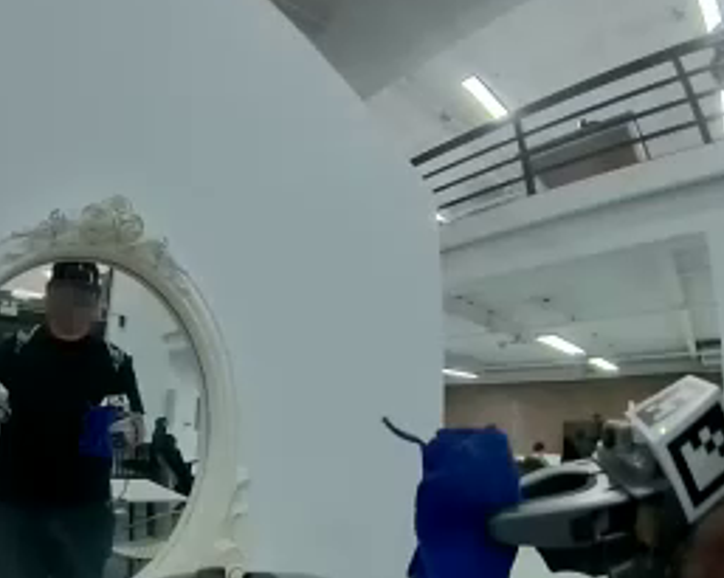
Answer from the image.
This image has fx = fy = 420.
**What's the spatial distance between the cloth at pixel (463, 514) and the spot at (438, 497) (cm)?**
~2.2 cm

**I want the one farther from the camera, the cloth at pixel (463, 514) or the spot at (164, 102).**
That's the spot at (164, 102).

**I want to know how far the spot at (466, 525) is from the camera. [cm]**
Maybe 28.7 cm.

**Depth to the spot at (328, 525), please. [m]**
0.851 m or so.

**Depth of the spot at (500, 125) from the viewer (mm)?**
3458 mm from the camera.

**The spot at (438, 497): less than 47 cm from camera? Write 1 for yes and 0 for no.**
1

